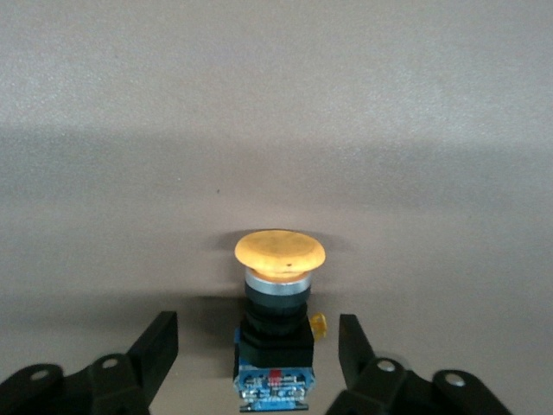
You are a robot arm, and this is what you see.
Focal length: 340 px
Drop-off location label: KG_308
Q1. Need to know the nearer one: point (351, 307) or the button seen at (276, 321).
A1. The button seen at (276, 321) is closer to the camera.

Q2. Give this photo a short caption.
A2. Push button between gripper fingers

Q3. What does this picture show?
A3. A yellow mushroom-shaped push button with a black and blue base sits on a plain grey surface between two black gripper fingers.

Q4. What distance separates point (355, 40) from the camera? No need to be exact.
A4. Estimated at 0.15 metres.

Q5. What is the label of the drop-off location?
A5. KG_308

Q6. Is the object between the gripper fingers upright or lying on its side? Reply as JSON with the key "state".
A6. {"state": "upright"}

